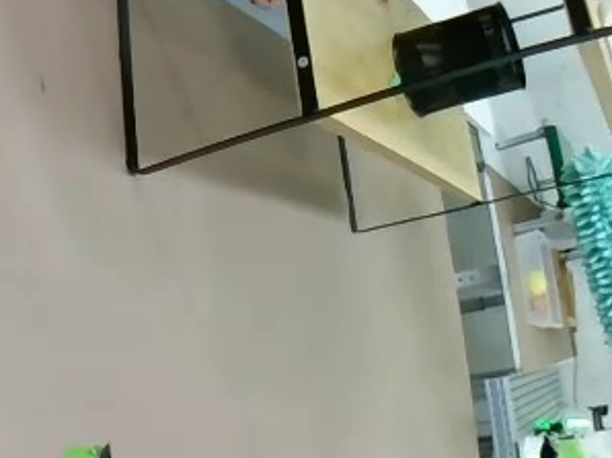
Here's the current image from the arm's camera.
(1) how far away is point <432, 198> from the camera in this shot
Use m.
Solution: approximately 1.202 m
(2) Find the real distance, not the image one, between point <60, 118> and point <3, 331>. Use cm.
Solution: approximately 15.9 cm
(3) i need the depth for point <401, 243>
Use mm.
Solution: approximately 1023 mm
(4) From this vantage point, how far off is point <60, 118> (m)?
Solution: approximately 0.490 m
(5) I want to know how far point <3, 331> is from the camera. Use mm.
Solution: approximately 409 mm
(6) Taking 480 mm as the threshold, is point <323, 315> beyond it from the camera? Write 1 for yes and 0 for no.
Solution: 1
